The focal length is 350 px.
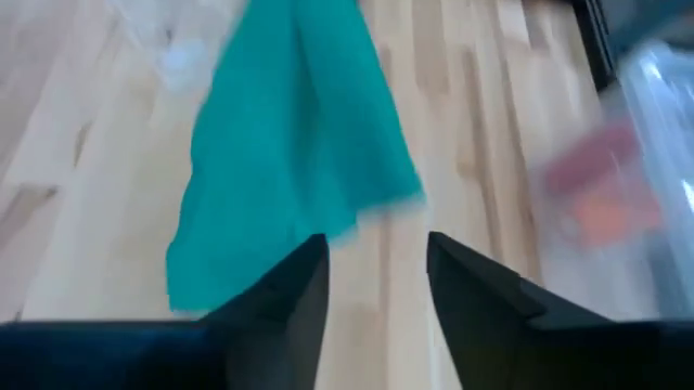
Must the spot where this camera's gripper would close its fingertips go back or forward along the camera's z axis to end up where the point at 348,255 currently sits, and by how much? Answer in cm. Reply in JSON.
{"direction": "forward", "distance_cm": 20.4}

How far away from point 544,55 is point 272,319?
0.551 metres

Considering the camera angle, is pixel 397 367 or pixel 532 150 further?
pixel 532 150

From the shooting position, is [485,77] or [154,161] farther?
[485,77]

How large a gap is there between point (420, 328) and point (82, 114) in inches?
13.73

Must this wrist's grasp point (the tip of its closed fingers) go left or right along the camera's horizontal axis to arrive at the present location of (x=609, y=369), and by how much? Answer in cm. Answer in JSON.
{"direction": "right", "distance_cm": 2.1}

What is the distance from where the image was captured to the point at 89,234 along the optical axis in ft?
0.882

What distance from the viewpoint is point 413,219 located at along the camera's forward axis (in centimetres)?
34.1

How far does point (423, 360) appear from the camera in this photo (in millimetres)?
296

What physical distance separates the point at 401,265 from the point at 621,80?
0.233 metres

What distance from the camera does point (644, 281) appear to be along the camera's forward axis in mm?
376

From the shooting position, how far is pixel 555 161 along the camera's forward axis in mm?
360

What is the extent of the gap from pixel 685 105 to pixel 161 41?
45.1 cm

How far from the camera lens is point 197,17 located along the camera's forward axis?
0.364m

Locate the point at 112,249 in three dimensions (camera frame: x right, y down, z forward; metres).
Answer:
(-0.182, 0.044, 0.269)

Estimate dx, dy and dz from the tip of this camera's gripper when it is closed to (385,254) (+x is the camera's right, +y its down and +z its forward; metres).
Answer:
(0.026, 0.038, 0.213)

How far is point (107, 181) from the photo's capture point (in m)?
0.286

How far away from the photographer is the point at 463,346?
8.0 centimetres

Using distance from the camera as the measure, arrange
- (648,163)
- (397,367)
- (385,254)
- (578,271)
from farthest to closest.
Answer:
(578,271) > (385,254) > (397,367) > (648,163)

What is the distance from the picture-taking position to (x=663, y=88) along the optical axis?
0.834 ft

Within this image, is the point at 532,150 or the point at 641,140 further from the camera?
the point at 532,150

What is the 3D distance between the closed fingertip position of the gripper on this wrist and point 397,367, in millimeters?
223

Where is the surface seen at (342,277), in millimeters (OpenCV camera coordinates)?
(-3, 74, 305)

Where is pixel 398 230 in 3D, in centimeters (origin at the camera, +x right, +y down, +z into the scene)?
(5.0, 3.6, 33.3)

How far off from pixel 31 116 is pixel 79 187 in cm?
7.8

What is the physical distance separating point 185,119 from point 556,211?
0.377m

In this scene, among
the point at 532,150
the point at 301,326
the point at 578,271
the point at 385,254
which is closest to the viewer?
the point at 301,326
